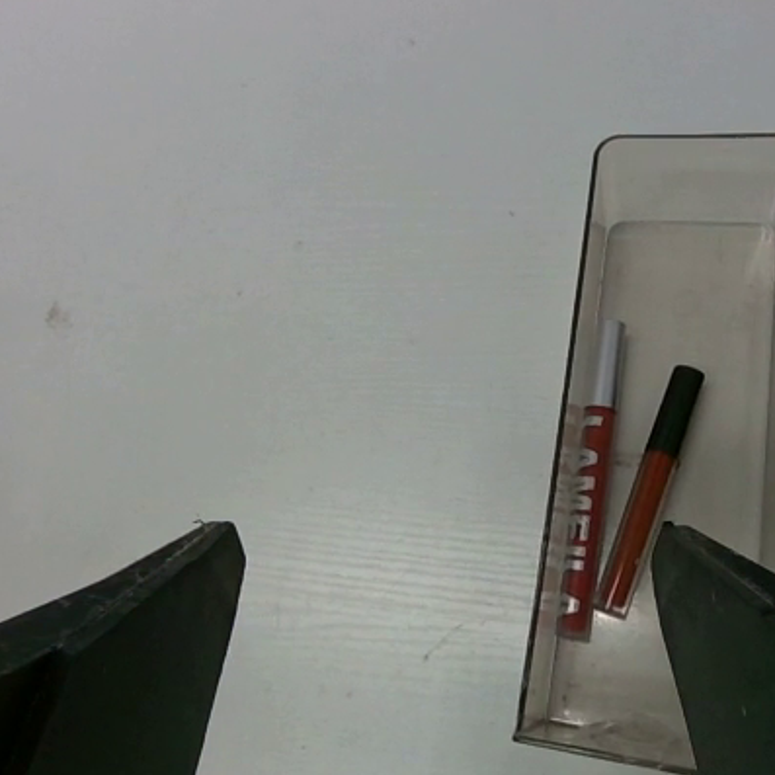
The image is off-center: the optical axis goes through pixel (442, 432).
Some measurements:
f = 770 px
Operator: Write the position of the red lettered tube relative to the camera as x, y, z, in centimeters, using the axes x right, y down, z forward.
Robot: (5.7, 2.4, 30.5)
